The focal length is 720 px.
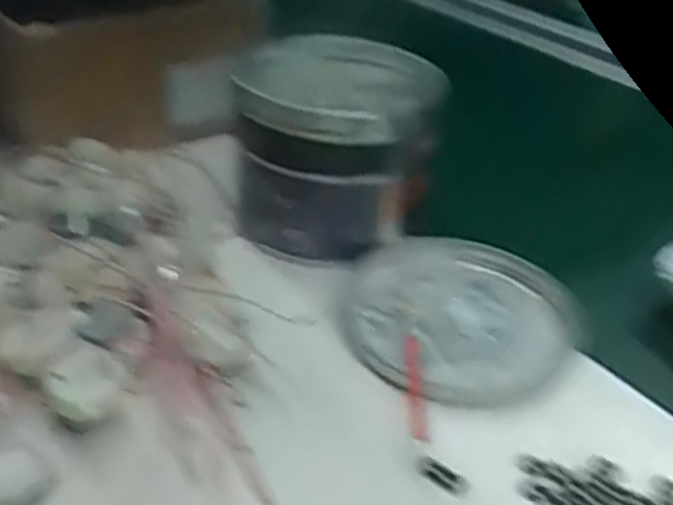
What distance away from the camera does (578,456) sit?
0.334 meters

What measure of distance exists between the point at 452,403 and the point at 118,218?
219 mm

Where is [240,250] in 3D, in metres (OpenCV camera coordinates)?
(-0.059, -0.001, 0.443)

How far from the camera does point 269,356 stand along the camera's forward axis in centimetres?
35.0

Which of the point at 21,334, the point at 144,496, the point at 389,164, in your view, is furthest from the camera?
the point at 389,164

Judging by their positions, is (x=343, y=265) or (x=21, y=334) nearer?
(x=21, y=334)

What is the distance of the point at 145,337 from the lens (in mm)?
339

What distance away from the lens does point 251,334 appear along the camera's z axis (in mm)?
351

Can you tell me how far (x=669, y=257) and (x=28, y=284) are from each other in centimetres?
35.8

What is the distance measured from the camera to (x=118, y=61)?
56.3 centimetres

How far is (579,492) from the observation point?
317mm

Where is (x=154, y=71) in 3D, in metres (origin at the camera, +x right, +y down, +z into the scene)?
(-0.153, -0.153, 0.609)

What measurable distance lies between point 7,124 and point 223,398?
31.9 centimetres

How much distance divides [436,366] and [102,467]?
0.549 feet

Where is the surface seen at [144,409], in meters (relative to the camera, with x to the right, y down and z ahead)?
(-0.089, 0.072, 0.333)

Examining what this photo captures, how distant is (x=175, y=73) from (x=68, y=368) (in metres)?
0.269

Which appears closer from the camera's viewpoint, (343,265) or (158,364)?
(158,364)

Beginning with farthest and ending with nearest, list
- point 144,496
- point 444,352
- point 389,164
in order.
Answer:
point 389,164, point 444,352, point 144,496

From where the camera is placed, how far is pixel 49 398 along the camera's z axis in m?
0.314

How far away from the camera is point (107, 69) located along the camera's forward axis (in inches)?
21.89

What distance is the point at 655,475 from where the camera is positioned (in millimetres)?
326

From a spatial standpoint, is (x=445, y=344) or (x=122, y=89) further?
(x=122, y=89)

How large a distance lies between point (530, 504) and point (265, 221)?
0.727 feet
